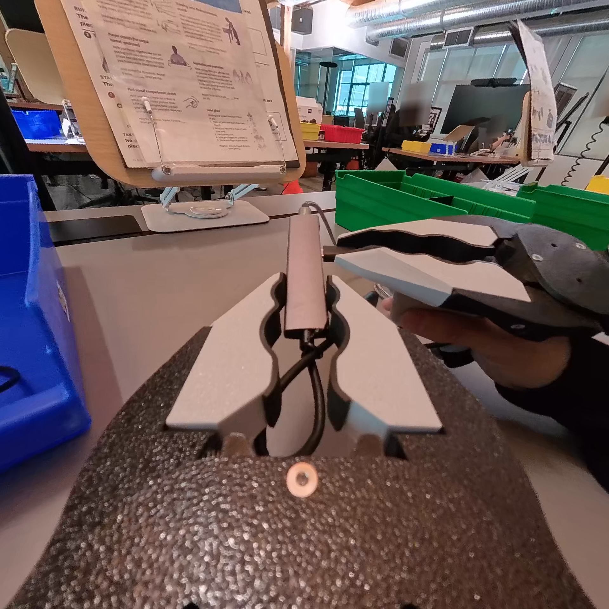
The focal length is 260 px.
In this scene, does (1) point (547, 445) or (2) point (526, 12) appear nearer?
(1) point (547, 445)

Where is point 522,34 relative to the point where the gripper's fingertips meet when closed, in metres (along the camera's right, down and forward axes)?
(0.725, -0.881, 0.695)

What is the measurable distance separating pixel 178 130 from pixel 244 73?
16.2 centimetres

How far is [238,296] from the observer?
307 mm

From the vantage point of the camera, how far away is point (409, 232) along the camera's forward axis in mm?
157

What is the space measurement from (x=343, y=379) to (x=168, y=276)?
31.9 centimetres

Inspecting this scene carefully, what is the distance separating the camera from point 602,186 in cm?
109.9

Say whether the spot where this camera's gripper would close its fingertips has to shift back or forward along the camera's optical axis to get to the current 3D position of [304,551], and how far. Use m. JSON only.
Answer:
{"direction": "back", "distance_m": 0.111}

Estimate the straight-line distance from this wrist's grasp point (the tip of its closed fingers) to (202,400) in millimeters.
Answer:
97

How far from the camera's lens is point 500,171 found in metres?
3.941

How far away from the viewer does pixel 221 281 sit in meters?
0.331

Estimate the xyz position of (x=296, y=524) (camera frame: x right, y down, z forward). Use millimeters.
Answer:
(-1, 38, 44)

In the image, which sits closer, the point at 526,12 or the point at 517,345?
the point at 517,345

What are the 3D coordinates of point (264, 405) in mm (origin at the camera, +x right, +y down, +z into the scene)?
(-11, 28, 70)

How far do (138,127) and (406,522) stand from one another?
45.7cm

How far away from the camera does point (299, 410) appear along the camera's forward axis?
0.636ft

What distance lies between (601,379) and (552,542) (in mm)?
180

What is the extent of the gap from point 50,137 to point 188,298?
1653 mm

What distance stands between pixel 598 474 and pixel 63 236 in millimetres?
645

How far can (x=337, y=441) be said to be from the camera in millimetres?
177

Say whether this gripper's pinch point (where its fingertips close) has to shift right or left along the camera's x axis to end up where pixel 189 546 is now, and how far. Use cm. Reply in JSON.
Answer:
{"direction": "left", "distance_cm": 1.9}

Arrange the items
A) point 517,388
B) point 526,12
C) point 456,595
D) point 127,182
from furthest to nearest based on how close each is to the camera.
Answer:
point 526,12, point 127,182, point 517,388, point 456,595

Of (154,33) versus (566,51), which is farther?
(566,51)

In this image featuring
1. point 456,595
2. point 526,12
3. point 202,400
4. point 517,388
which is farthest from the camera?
point 526,12

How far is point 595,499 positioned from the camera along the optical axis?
0.163m

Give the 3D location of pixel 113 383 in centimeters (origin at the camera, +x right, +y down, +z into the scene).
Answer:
(-14.8, 6.1, 19.8)

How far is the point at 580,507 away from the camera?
0.158 metres
